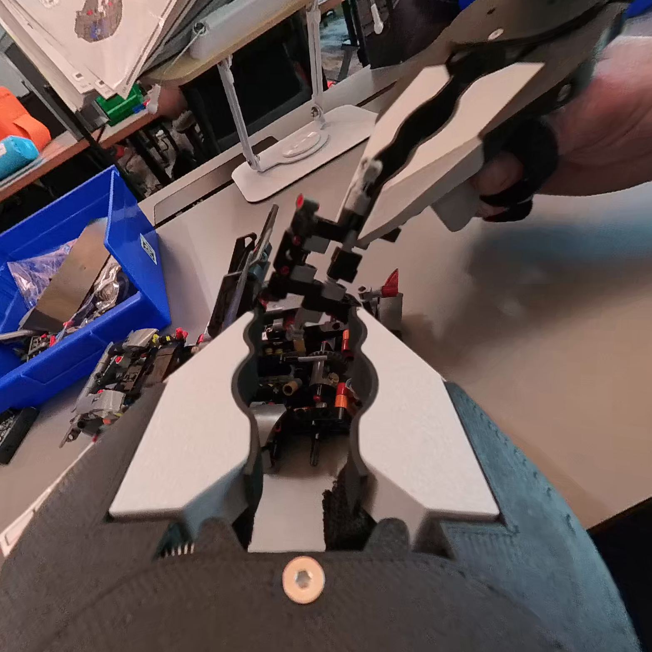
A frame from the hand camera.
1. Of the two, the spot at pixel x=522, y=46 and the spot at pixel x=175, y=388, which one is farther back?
The spot at pixel x=522, y=46.
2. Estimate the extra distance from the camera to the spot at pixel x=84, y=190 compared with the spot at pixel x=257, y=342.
About 34.9 centimetres.
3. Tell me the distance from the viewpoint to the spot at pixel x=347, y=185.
About 41.4 centimetres.
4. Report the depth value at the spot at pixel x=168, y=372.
About 24.3 centimetres.
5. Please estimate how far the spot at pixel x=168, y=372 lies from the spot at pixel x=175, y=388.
About 17.5 centimetres.
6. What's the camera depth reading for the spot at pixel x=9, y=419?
About 32.1 centimetres.
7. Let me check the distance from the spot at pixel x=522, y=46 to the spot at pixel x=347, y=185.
About 25.9 centimetres.
